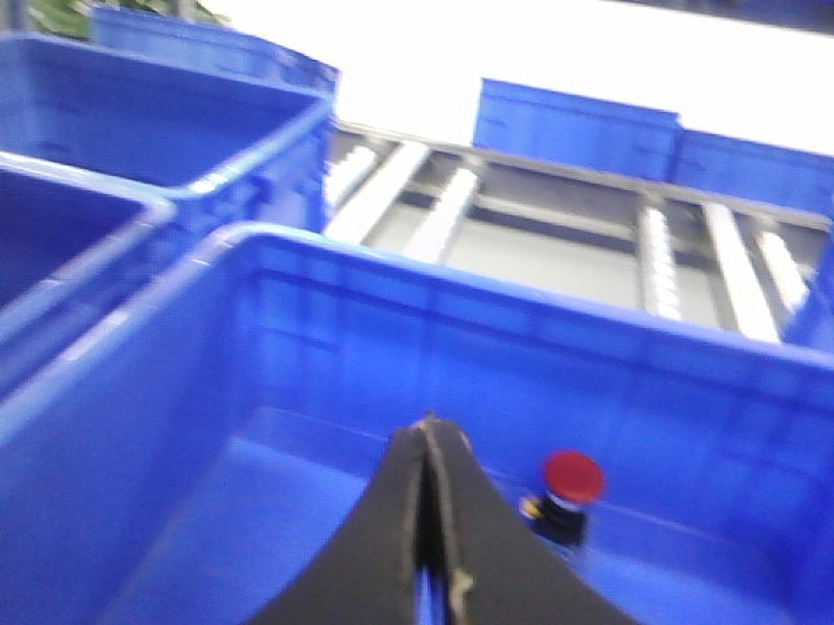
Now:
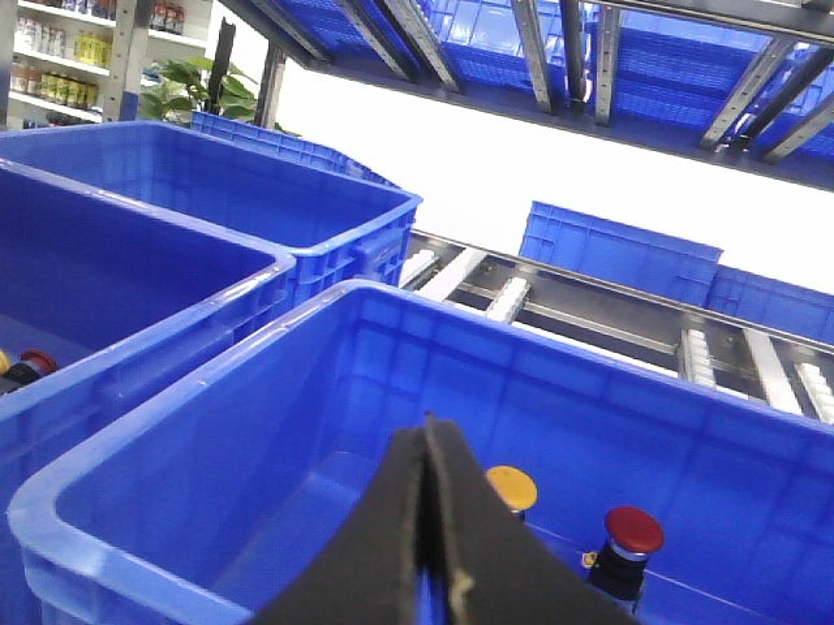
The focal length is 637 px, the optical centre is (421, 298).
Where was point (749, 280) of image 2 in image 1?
[714, 142]
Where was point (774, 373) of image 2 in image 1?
[734, 251]
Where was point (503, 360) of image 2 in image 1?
[423, 302]
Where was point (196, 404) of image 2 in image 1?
[26, 432]
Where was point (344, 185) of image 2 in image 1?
[250, 91]
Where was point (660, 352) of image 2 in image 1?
[617, 238]
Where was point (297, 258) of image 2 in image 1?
[180, 203]
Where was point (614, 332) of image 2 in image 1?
[571, 221]
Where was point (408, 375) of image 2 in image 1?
[323, 325]
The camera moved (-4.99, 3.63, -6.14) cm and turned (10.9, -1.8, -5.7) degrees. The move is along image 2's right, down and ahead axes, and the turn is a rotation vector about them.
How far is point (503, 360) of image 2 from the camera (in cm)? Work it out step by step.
Match in image 1: (423, 302)
Lens distortion: small
Corrected for the turn = (423, 302) rotated by (-10.9, 1.8, 5.7) degrees = (437, 426)
Parallax in x = 437 − 503 = -66 px
Pixels from centre = 437 − 421 = 16 px
Depth = (focal length × move right − pixels from centre × move ahead) / parallax = (637 × (-4.99) − 16 × (-6.14)) / (-66) = (-3178.63 − (-98.24)) / (-66) = -3080.39 / (-66) = 46.7 cm
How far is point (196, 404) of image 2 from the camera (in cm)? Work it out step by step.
Match in image 1: (26, 432)
Lens distortion: small
Corrected for the turn = (26, 432) rotated by (-10.9, 1.8, 5.7) degrees = (15, 520)
Parallax in x = 15 − 196 = -181 px
Pixels from centre = 15 − 421 = -406 px
Depth = (focal length × move right − pixels from centre × move ahead) / parallax = (637 × (-4.99) − (-406) × (-6.14)) / (-181) = (-3178.63 − 2492.84) / (-181) = -5671.47 / (-181) = 31.3 cm
